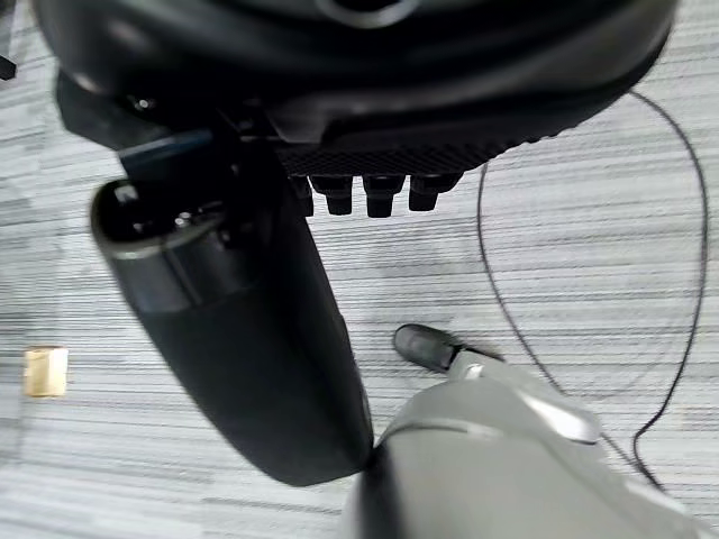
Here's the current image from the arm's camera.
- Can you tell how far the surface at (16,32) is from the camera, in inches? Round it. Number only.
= 38
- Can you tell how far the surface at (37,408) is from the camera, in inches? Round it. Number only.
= 30
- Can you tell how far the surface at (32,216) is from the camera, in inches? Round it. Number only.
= 33
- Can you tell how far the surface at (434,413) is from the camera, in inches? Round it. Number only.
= 5
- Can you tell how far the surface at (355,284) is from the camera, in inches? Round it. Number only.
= 25
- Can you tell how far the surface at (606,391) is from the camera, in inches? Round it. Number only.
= 22
